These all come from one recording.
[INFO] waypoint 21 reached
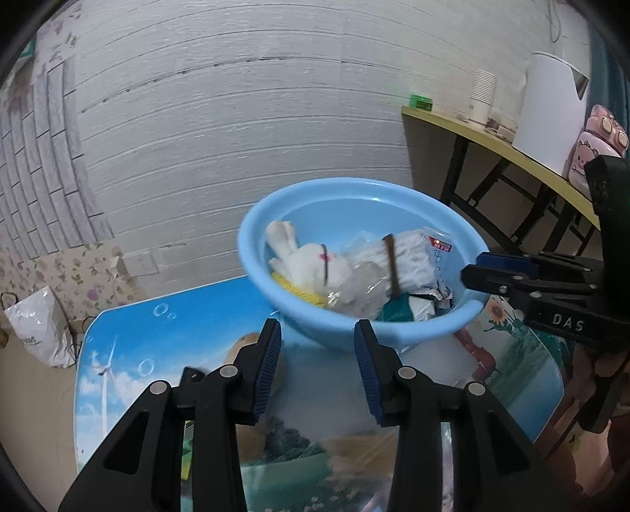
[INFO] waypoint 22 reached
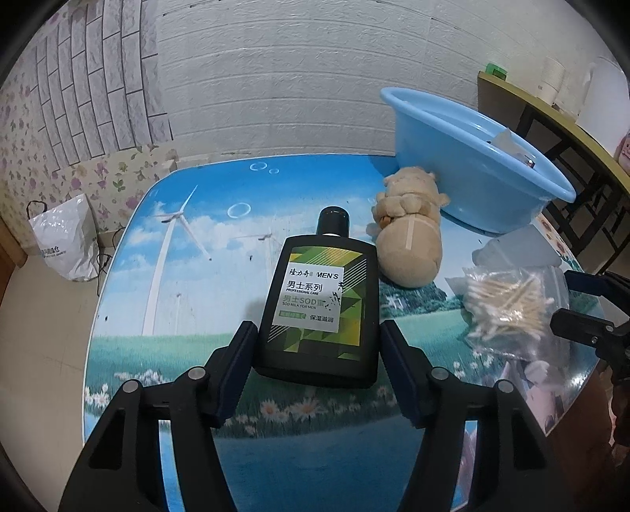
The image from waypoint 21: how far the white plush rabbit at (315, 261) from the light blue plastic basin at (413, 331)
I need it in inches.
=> 4.8
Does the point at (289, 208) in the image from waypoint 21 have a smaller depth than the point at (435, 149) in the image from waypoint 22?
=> No
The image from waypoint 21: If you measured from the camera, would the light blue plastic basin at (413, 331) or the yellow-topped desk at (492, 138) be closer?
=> light blue plastic basin
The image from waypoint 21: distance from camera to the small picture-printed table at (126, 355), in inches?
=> 7.9
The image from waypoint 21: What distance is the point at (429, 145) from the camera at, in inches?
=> 25.9
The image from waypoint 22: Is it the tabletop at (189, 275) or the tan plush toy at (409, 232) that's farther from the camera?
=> tabletop
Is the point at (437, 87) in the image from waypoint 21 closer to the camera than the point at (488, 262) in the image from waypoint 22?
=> No
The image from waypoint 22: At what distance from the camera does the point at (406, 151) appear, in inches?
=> 8.3
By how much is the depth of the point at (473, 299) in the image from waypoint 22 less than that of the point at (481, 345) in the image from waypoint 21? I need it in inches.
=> 3.5
